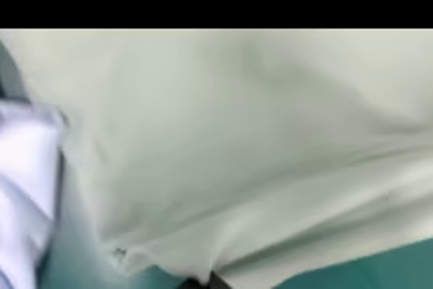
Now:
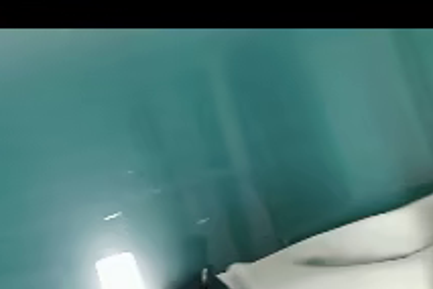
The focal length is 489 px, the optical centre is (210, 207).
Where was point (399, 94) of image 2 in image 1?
out of view
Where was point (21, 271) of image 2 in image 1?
out of view
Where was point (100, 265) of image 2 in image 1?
out of view
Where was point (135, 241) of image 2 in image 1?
out of view
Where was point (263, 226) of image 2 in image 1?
out of view
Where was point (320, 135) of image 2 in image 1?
out of view
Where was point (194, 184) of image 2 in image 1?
out of view
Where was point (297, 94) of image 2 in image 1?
out of view
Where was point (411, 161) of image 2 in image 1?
out of view
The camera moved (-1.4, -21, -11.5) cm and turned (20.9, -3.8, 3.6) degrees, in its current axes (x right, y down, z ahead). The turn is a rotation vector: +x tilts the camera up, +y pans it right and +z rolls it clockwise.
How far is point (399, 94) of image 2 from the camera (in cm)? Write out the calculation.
In image 1: out of view, so can't triangulate
Estimated depth ≈ 42.6 cm
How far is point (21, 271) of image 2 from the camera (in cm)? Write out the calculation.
In image 1: out of view, so can't triangulate
Estimated depth ≈ 41.1 cm
